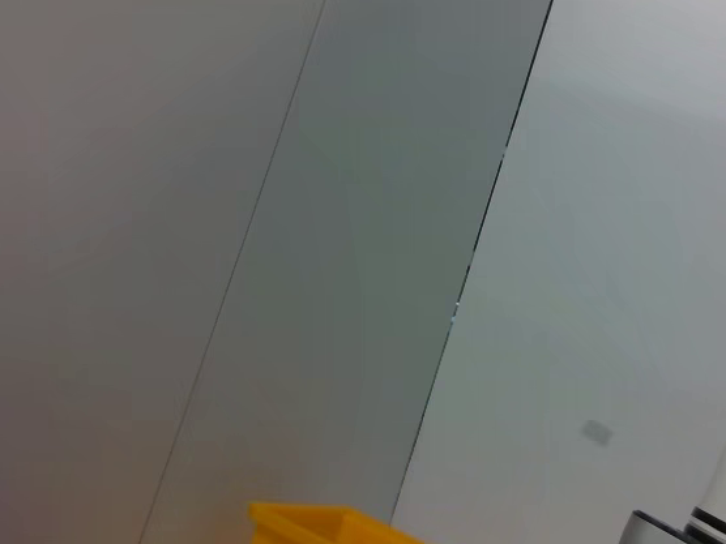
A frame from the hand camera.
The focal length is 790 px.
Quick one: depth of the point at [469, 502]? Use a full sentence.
The image puts the point at [469, 502] at a depth of 36.2 inches.

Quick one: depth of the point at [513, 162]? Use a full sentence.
The image puts the point at [513, 162] at a depth of 38.6 inches.

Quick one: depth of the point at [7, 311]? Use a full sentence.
The image puts the point at [7, 311] at a depth of 18.7 inches.

